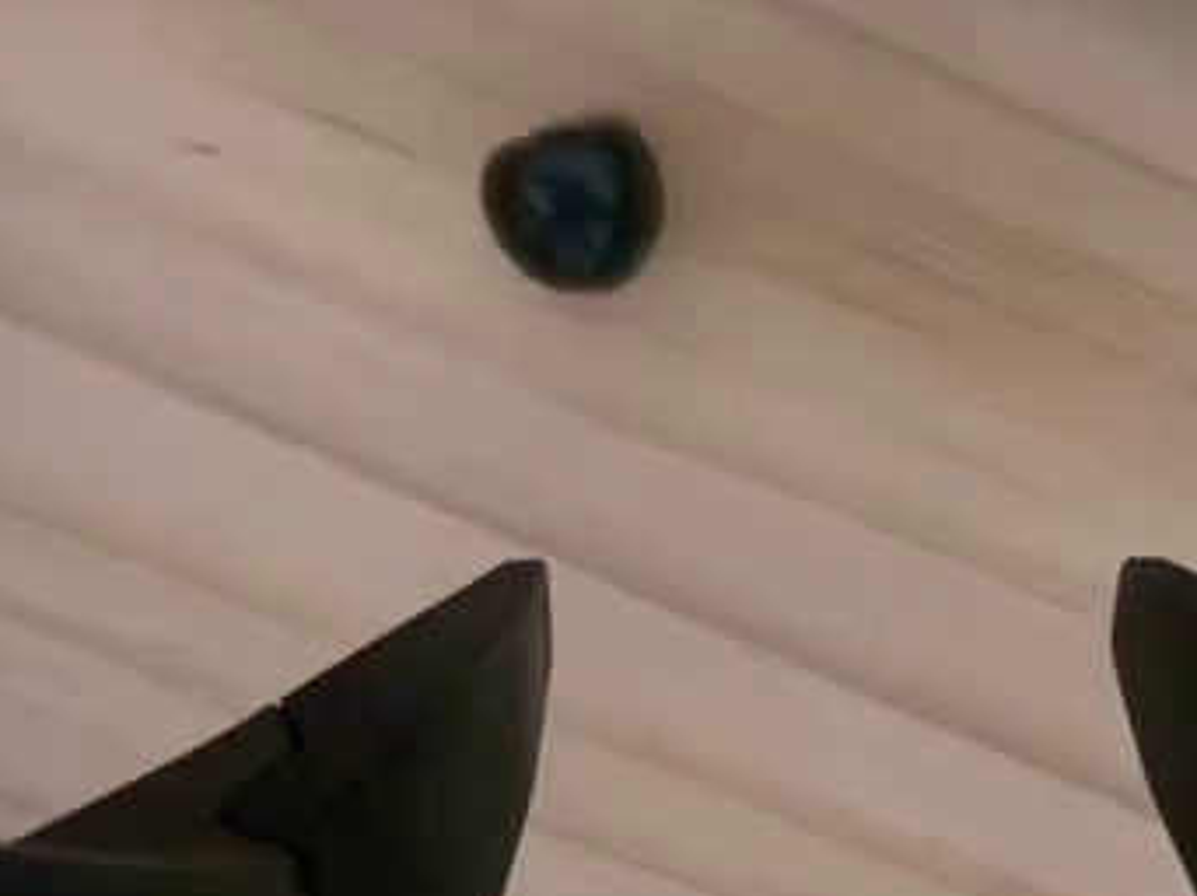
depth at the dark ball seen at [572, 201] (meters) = 0.17
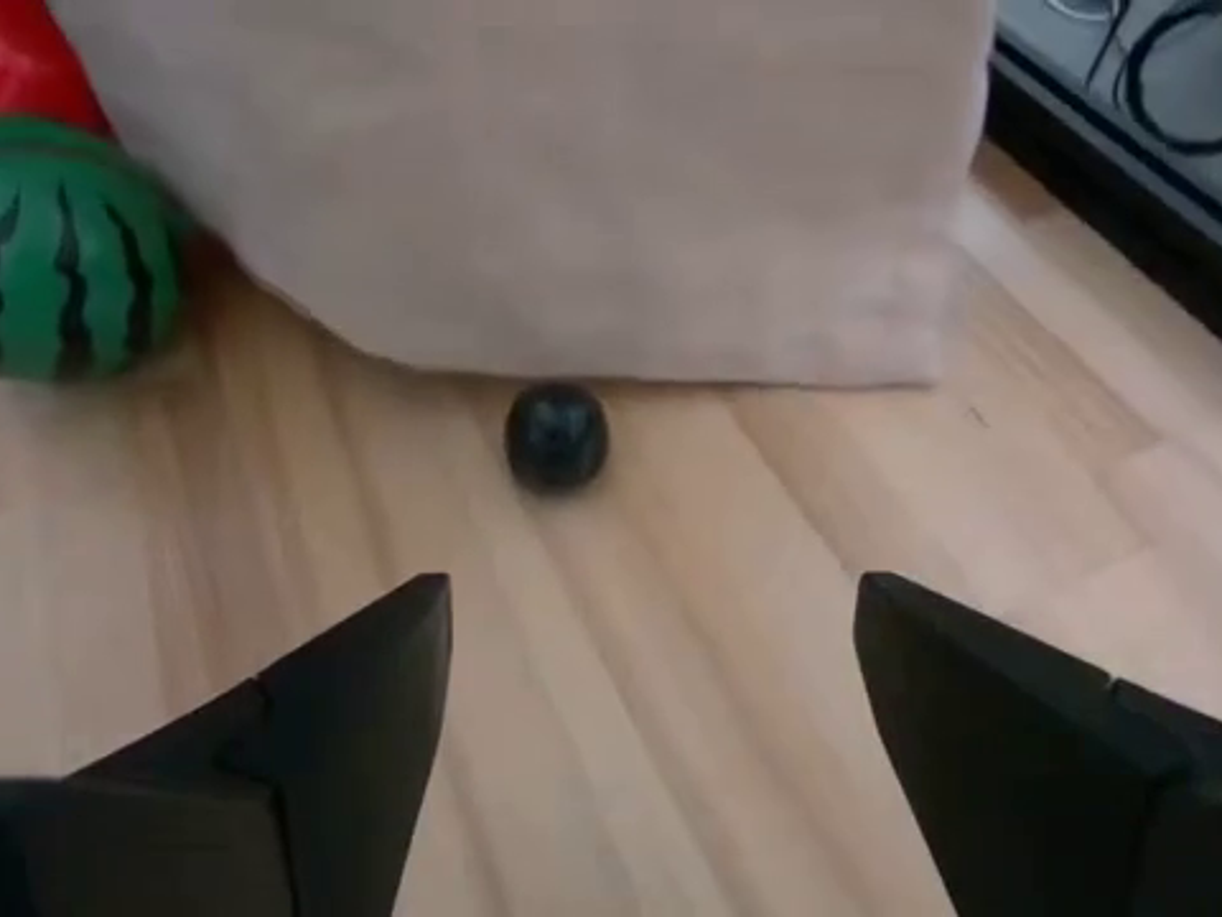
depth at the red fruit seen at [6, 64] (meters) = 0.20
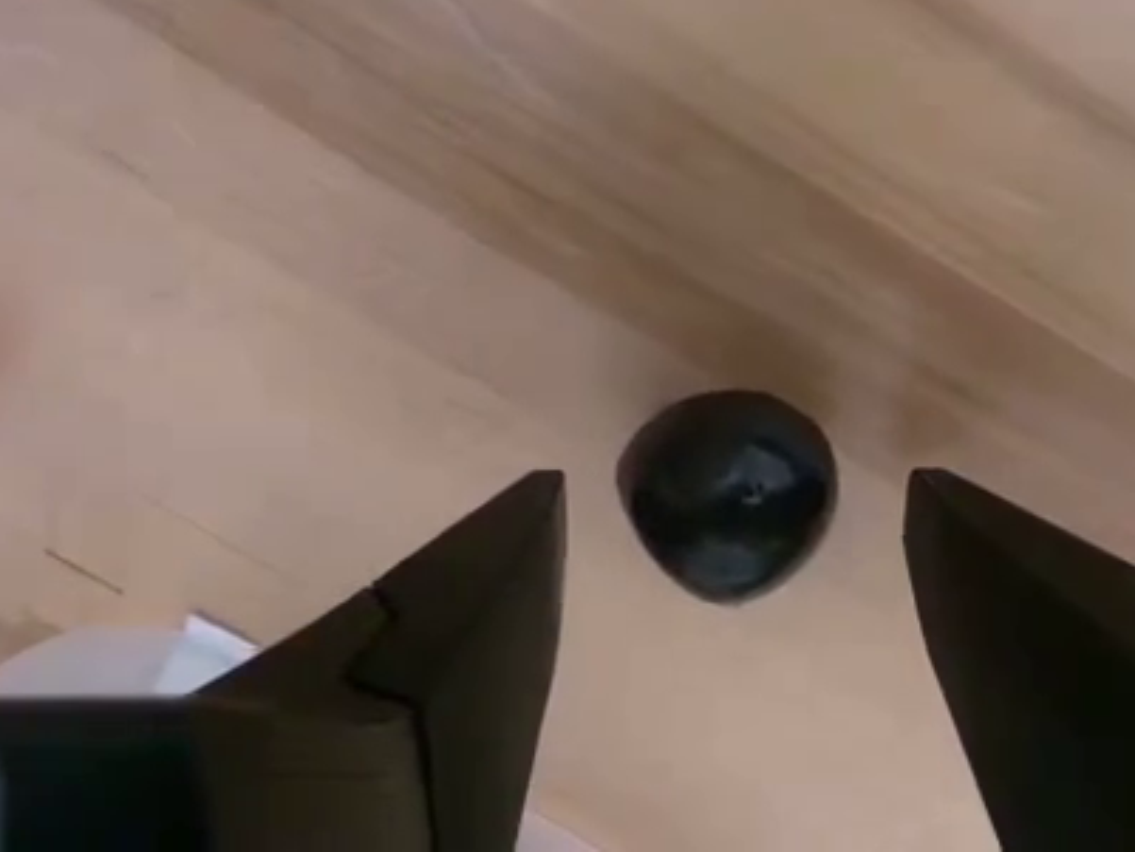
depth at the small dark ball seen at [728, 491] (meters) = 0.11
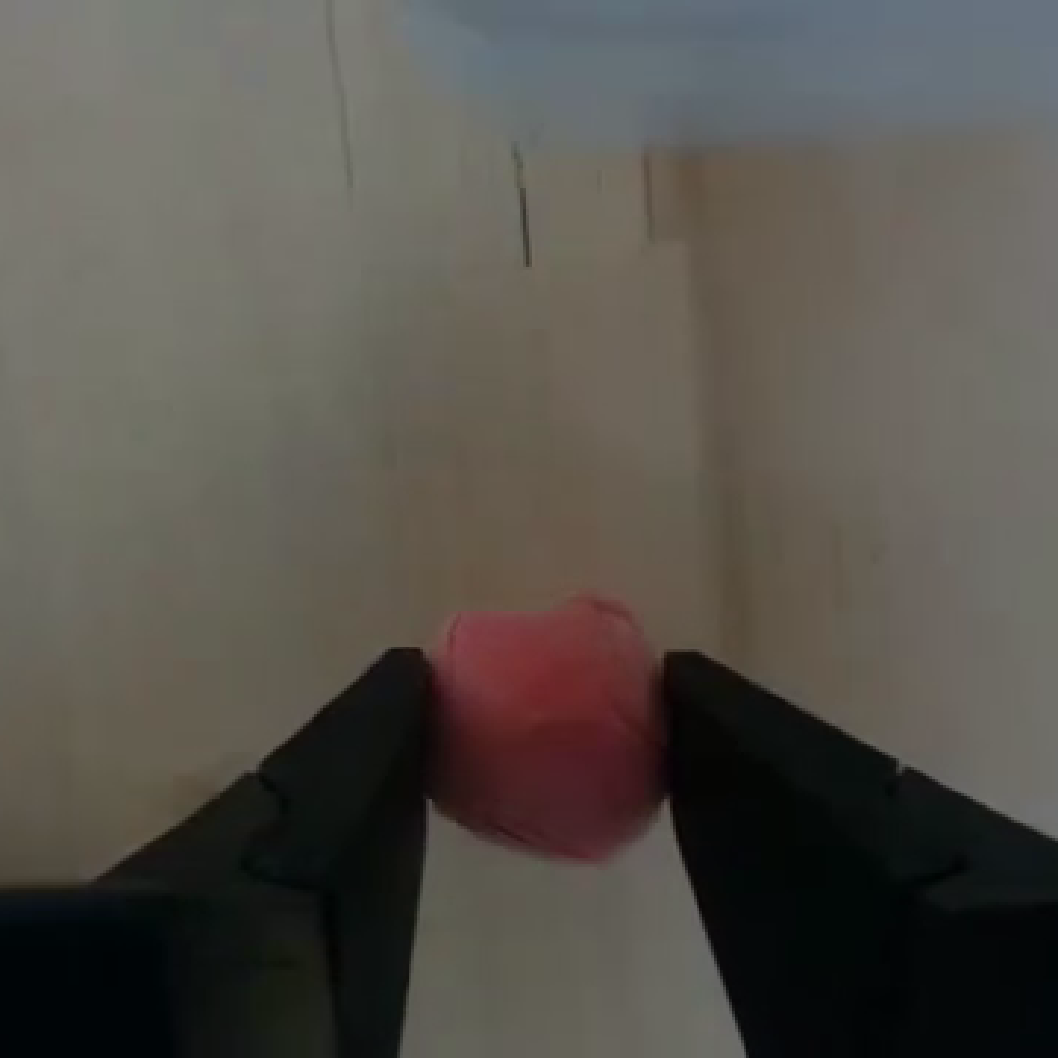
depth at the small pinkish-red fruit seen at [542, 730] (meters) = 0.09
